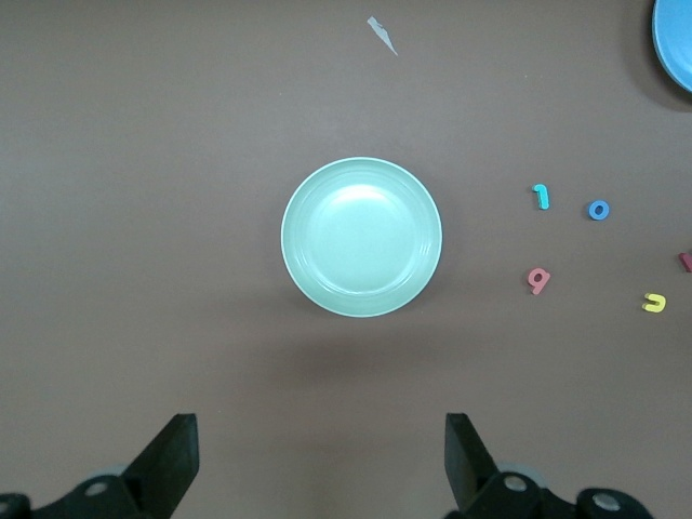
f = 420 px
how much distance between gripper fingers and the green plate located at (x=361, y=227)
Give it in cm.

38.6

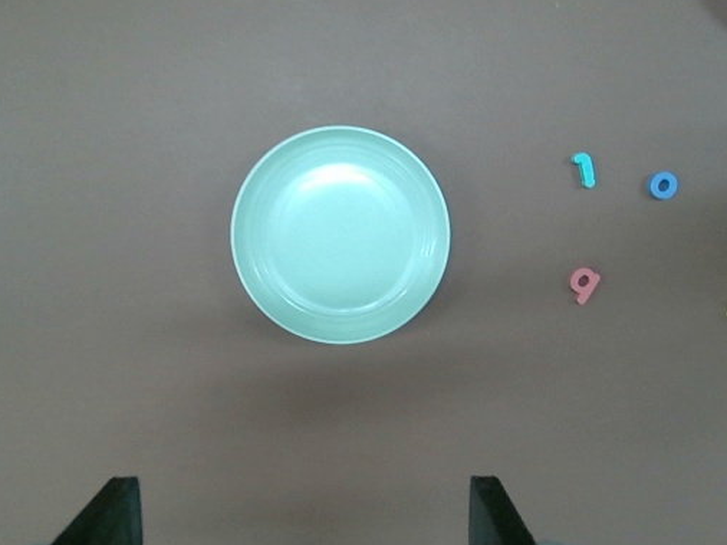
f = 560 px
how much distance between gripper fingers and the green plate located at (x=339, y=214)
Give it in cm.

37.6

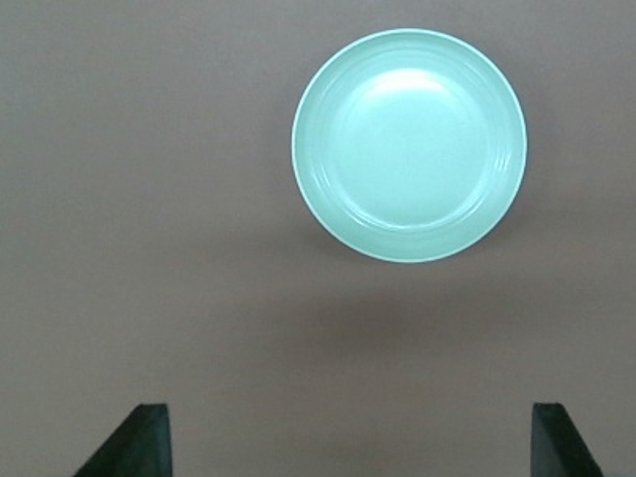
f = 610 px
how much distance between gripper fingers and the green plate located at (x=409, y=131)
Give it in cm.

38.6

